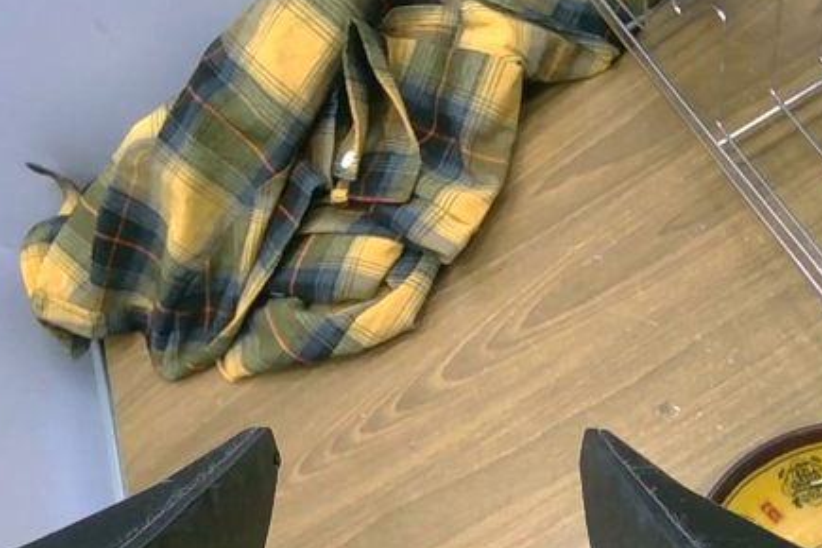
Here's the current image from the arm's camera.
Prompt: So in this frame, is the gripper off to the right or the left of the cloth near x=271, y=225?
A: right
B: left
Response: A

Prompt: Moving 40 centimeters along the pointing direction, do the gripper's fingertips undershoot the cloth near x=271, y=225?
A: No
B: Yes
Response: A

